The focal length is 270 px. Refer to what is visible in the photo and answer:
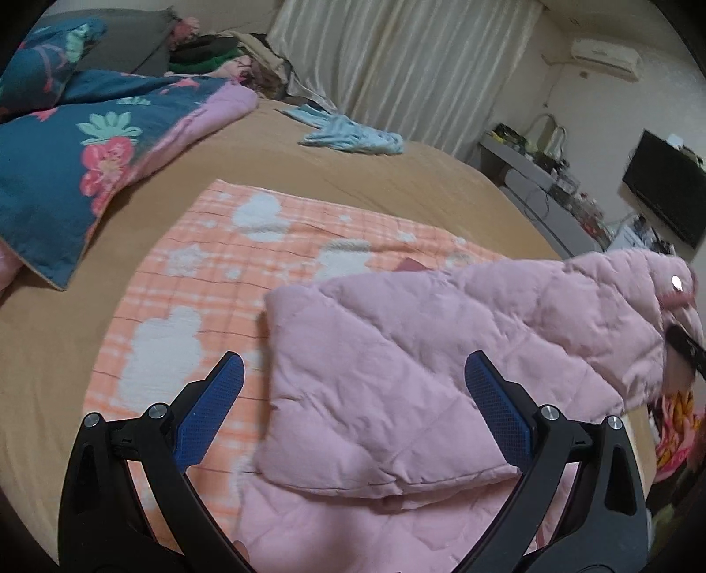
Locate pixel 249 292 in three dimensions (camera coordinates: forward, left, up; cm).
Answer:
(32.5, 13.0, -1.5)

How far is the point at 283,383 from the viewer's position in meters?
0.20

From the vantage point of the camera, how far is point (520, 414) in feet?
0.22

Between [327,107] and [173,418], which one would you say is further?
[327,107]

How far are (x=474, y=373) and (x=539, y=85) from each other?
3.43 meters

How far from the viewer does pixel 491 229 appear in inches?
30.19

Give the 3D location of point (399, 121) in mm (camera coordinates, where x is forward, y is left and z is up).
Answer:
(2251, -452, 1521)

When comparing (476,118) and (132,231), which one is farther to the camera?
(476,118)

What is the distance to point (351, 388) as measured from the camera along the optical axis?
0.20 m

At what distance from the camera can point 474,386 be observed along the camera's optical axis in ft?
0.33

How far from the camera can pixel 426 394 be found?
19.2 cm

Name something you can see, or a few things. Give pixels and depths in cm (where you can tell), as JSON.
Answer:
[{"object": "dark screen", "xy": [666, 198]}, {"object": "orange checked blanket", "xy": [211, 281], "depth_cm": 31.6}, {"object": "teal floral quilt", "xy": [66, 145]}, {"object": "tan bed", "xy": [396, 176], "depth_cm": 81.0}, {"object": "pink quilted jacket", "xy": [396, 366], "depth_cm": 21.2}, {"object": "light blue garment", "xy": [348, 132], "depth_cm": 91.9}]

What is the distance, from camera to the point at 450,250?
538 millimetres

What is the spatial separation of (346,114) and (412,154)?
4.763 ft

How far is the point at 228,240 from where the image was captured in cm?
37.4

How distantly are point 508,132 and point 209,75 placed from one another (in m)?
2.77

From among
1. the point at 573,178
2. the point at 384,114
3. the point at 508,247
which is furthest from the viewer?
the point at 384,114

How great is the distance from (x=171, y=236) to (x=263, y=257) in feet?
0.52
